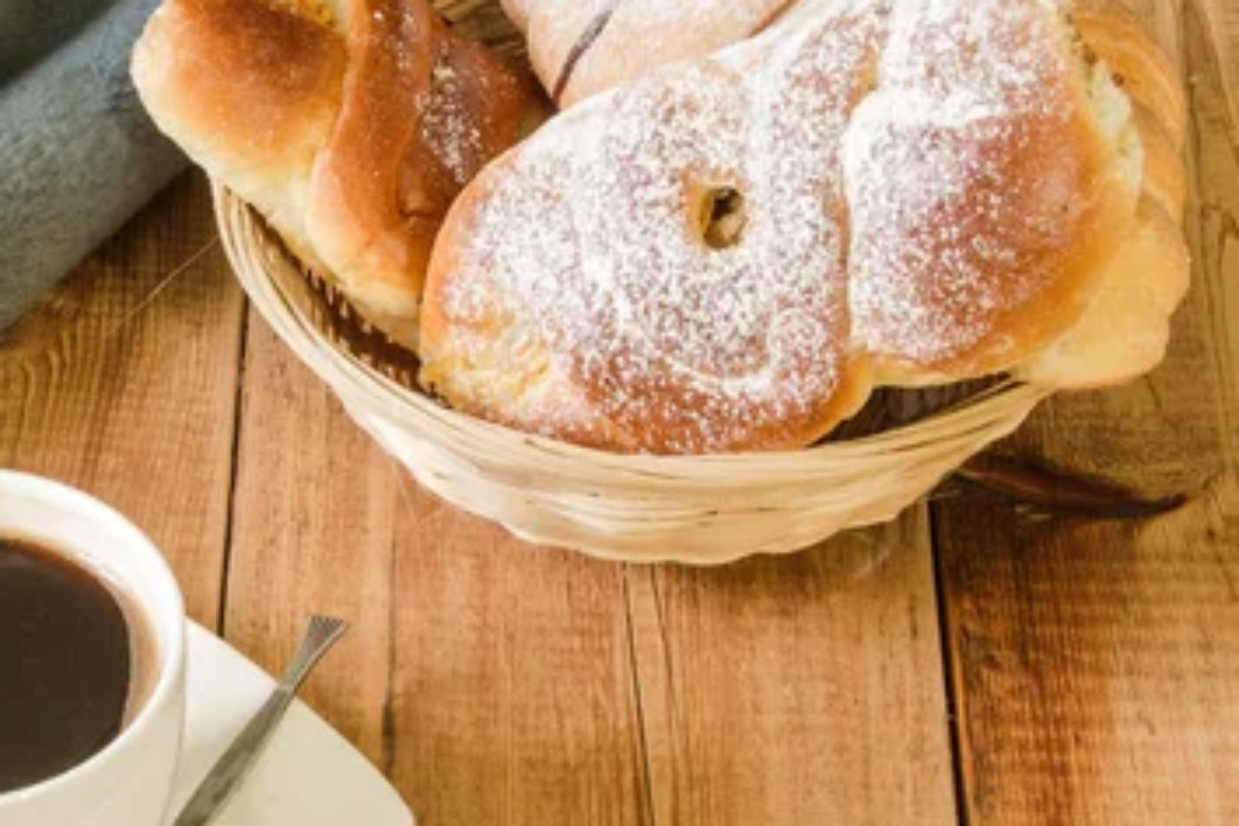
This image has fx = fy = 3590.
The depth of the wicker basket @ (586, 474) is 64.2 centimetres.
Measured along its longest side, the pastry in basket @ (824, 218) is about 14.1 centimetres.
